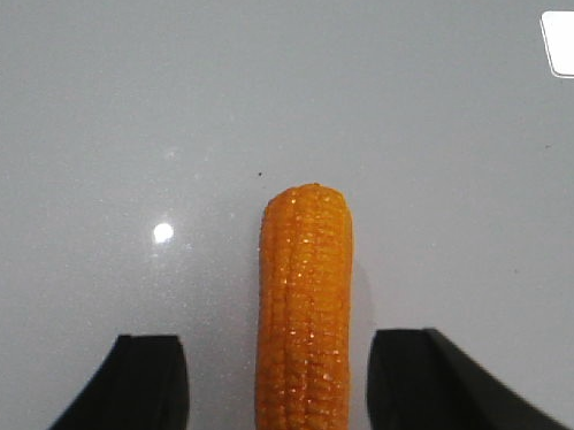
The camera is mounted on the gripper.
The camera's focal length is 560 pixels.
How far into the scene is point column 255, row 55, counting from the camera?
37.2 cm
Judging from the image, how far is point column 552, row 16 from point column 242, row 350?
30.3 cm
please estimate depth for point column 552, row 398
25.8 cm
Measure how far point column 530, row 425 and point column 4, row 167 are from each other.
31.9 cm
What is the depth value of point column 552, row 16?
38.8 cm
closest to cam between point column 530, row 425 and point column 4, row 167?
point column 530, row 425
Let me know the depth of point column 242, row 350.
26.8 cm
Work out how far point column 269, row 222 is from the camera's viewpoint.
26.2 cm
